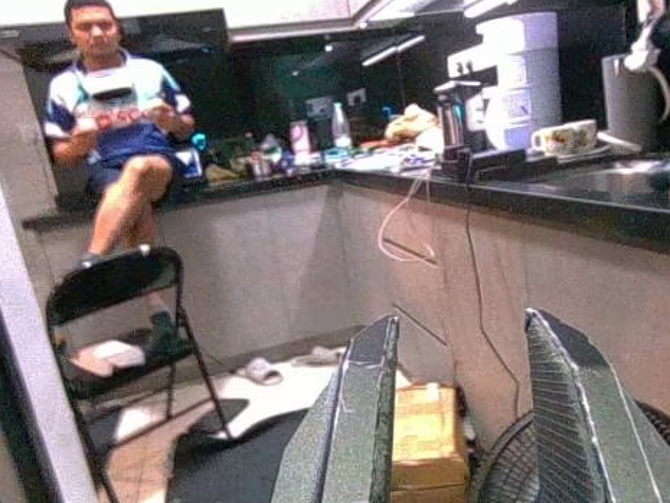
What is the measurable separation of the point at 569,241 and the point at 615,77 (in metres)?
0.544

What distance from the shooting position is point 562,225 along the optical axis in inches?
39.30

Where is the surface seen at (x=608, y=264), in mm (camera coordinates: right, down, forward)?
(436, 21, 900)

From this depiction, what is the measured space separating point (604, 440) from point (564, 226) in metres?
0.998

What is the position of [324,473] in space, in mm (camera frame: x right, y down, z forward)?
(-1, 27, 73)

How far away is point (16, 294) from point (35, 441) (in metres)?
0.279

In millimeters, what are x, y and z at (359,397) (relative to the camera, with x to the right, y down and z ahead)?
(4, 21, 83)

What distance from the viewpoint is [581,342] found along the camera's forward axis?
0.292ft

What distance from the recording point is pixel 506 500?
0.710m

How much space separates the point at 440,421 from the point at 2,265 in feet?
3.274

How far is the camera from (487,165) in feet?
4.208

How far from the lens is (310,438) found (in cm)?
7.9

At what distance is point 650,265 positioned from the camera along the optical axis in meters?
0.812

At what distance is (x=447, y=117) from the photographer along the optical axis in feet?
6.140

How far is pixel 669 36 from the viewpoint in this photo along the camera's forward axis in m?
1.173

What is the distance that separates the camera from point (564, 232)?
1.003 m
